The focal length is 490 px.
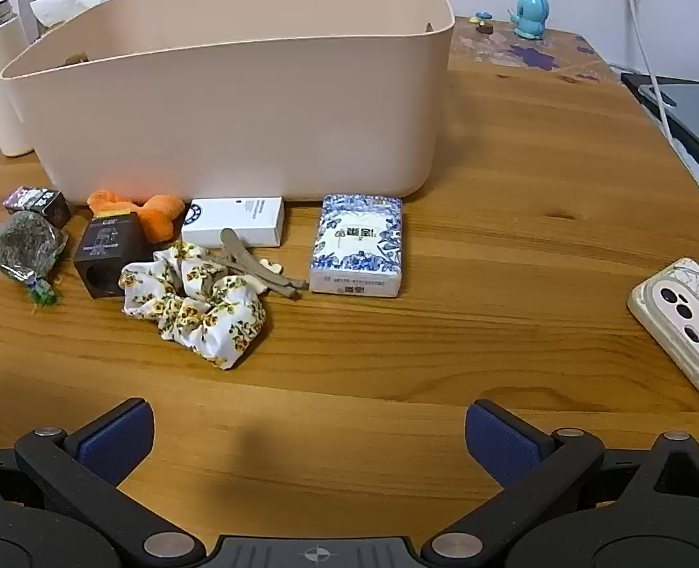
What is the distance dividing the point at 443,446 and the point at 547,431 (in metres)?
0.050

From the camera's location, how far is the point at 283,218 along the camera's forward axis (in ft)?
0.989

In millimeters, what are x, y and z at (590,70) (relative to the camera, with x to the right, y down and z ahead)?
(295, -258, 497)

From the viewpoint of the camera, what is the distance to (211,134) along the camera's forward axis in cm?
25.8

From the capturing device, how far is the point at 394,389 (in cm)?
21.9

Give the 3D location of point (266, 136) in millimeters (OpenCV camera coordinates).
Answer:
(-45, -82, 260)

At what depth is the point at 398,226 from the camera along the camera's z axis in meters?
0.265

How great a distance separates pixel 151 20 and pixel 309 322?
0.332 m

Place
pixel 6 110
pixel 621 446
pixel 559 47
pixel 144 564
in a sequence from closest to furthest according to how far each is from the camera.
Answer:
pixel 144 564 < pixel 621 446 < pixel 6 110 < pixel 559 47

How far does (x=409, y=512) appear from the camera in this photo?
0.179m

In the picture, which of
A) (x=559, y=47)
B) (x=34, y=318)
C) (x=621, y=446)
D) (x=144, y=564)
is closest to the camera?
(x=144, y=564)

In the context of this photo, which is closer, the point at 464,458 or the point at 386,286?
the point at 464,458

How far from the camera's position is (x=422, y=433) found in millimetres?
204

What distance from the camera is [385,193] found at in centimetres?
29.6

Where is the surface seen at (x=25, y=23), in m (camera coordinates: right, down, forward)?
(-0.502, -0.417, 0.562)

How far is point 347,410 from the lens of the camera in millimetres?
211

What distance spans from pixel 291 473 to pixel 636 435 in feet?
0.532

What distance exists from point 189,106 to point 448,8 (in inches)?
6.47

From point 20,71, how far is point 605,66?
0.623 metres

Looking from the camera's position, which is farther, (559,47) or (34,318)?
(559,47)

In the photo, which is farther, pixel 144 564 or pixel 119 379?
pixel 119 379

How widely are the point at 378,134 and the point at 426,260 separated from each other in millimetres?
76

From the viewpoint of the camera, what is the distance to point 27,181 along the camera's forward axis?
351mm
